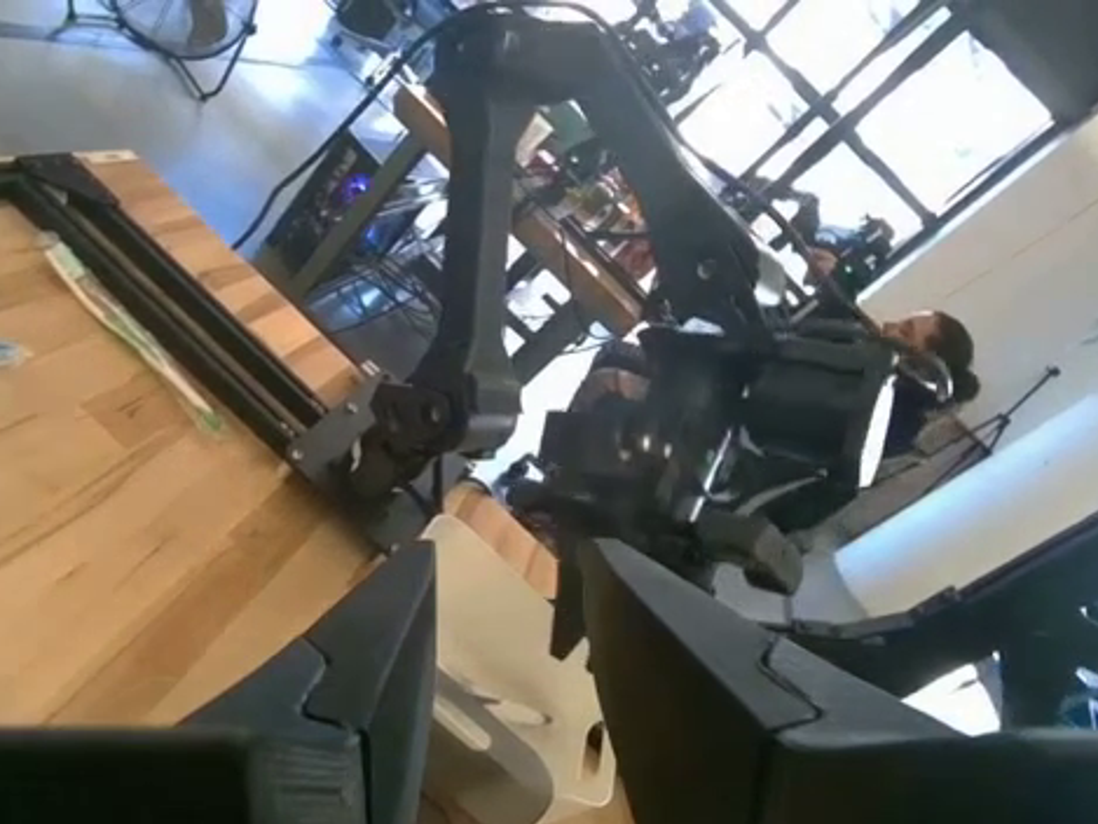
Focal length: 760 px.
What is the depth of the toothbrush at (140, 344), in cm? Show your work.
Real size ≈ 19.6 cm
Edge pixels: (46, 246), (218, 427)
Size in the image = √((218 − 46)² + (427 − 246)²) = 250 px
Distance = focal length × real size / size in the image = 760 × 19.6 / 250 = 59.6 cm
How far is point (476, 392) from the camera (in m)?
0.543
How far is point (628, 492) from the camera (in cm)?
42.2
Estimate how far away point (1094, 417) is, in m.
3.598
